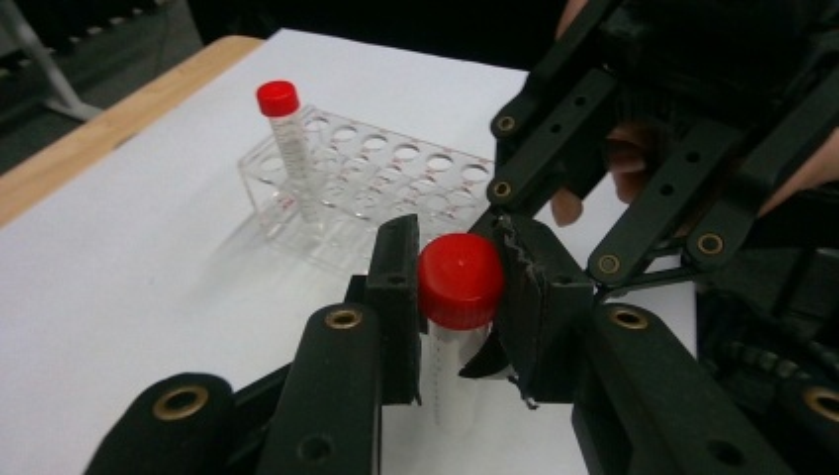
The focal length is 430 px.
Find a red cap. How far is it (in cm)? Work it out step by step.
Position in the image: (462, 274)
Edge pixels: (460, 234), (460, 329)
Size in pixels = 329 − 234 = 95 px
Physical size ≈ 2.0 cm
Depth = focal length × physical size ÷ size in pixels = 430 × 2.0 ÷ 95 = 9.1 cm
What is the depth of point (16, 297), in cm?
29.1
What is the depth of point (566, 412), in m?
0.237
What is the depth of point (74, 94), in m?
1.463
